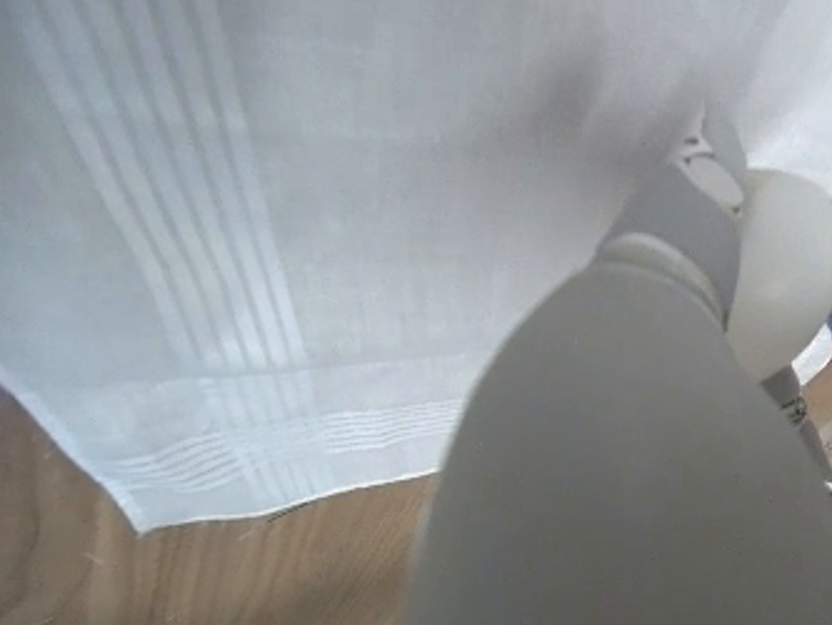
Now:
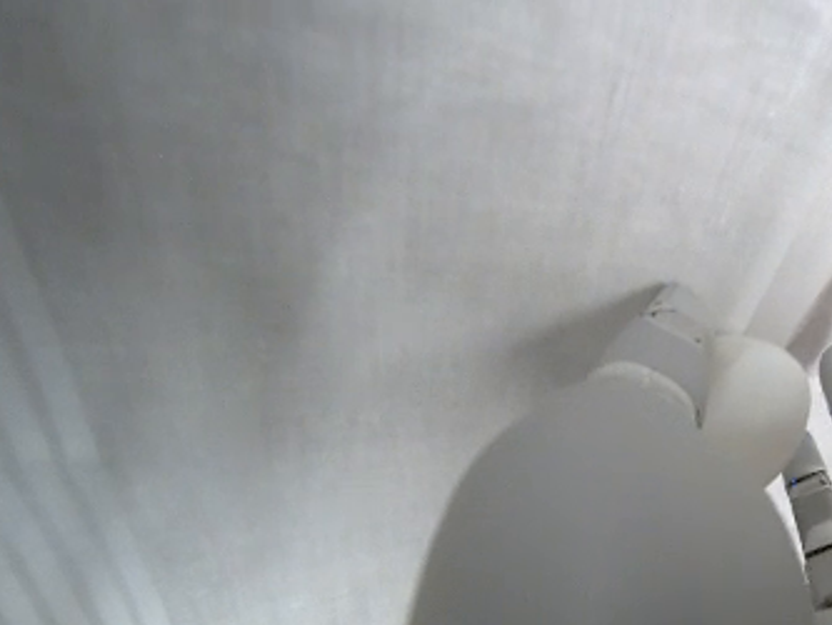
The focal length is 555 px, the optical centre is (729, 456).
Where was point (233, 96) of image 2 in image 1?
out of view
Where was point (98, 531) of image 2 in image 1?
[249, 192]
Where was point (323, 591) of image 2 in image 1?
[396, 286]
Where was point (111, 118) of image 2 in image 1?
out of view
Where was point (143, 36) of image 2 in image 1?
out of view
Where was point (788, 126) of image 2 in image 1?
out of view
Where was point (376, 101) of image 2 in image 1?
out of view
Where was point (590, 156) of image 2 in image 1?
out of view
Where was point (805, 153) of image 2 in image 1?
out of view
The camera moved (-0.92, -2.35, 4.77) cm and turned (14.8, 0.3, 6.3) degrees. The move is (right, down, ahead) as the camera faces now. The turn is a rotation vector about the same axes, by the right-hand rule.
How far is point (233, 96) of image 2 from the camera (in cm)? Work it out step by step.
In image 1: out of view, so can't triangulate
Depth ≈ 7.7 cm
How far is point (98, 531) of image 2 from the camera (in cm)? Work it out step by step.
In image 1: (249, 192)
Lens distortion: small, but non-square pixels can throw off triangulation
Depth ≈ 10.7 cm
